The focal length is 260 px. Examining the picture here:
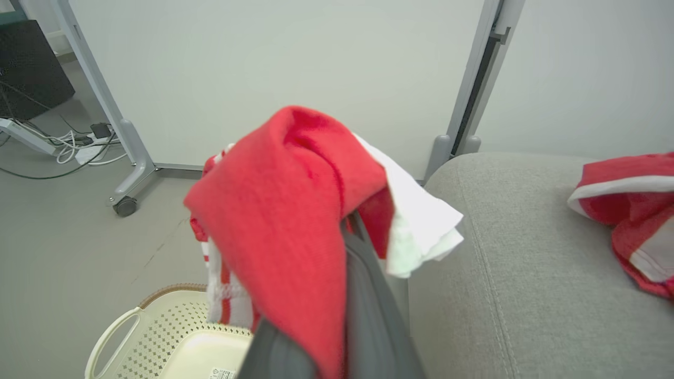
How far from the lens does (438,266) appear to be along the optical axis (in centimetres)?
33.5

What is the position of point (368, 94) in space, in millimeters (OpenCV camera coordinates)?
(85, -235, 644)

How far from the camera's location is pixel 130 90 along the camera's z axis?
71.1 centimetres

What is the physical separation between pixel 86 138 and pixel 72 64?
175.7cm

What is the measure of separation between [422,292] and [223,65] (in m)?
0.671

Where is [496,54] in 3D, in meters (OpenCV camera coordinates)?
(0.357, -0.295, 0.551)

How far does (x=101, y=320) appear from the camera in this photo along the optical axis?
0.544 meters

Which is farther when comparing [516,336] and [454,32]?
[454,32]

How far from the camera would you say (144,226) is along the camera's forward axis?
0.759m

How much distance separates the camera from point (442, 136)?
0.691 m

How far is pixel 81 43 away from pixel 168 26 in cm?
27.9

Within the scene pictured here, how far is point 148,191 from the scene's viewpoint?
87.7cm

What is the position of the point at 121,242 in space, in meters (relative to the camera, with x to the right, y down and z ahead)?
(-0.608, 0.155, 0.711)

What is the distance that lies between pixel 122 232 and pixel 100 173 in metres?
0.407

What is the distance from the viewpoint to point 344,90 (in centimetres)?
64.4

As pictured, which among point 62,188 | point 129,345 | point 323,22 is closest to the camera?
point 129,345

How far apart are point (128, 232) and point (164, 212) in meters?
0.109

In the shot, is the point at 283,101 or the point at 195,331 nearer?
the point at 195,331

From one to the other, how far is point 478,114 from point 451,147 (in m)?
0.109

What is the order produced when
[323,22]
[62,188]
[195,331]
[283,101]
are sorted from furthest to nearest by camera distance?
[62,188] → [283,101] → [323,22] → [195,331]

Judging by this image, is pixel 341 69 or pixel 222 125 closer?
pixel 341 69

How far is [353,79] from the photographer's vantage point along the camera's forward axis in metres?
0.624

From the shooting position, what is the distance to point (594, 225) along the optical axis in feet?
0.898
